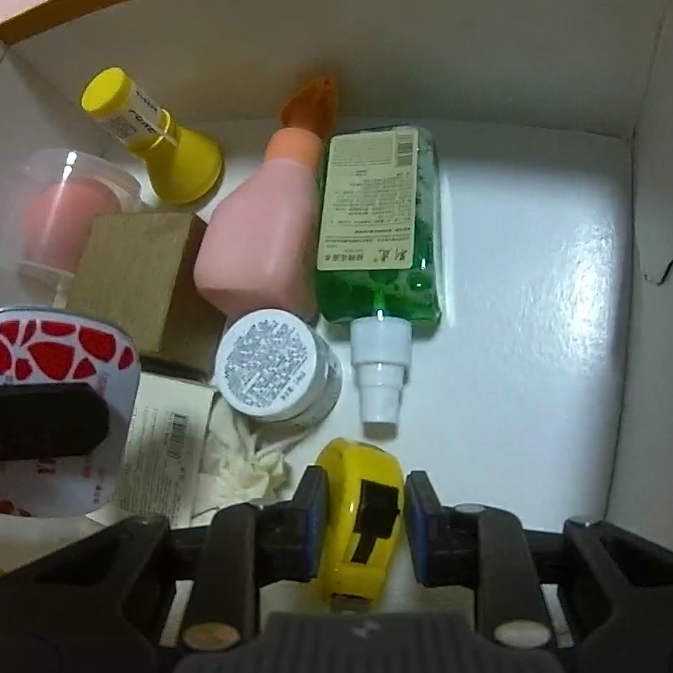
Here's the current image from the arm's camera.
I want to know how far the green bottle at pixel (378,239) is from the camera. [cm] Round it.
~19 cm
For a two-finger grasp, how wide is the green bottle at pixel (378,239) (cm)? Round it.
~4 cm
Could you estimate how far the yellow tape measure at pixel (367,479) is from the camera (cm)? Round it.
~14 cm
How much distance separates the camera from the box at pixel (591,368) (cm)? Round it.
~19 cm
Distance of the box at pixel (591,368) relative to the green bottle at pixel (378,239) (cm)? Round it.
~9 cm
